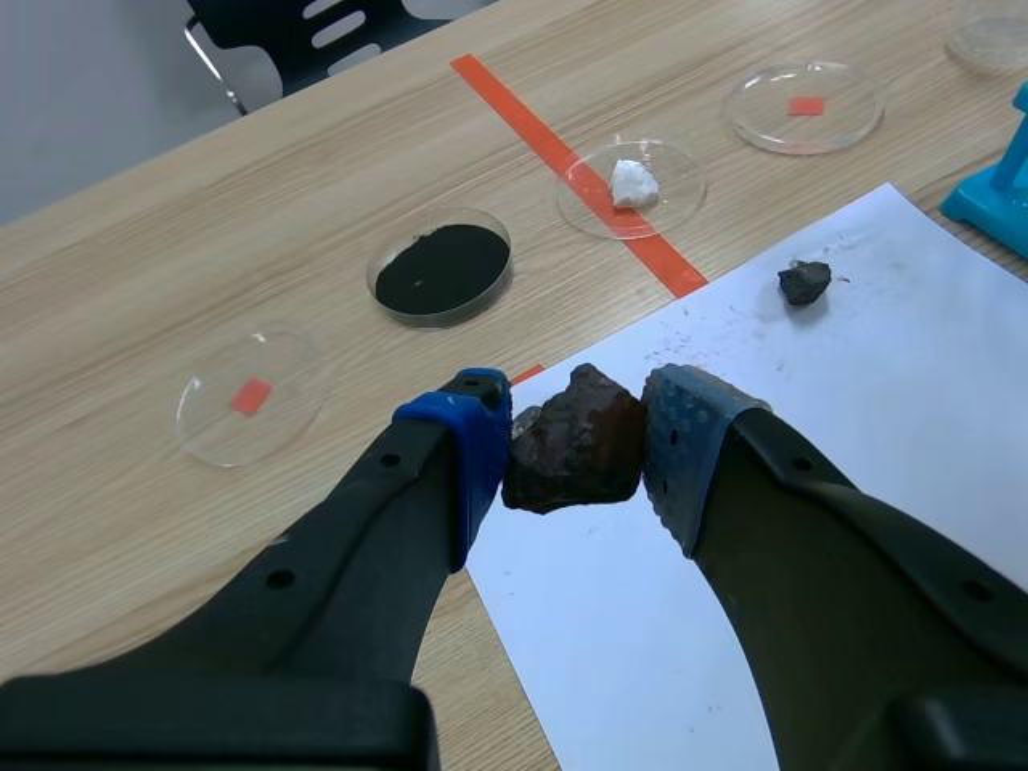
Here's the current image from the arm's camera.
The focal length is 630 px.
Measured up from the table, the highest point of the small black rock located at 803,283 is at 18mm.
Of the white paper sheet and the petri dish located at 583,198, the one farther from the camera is the petri dish.
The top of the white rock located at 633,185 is 16mm above the table.
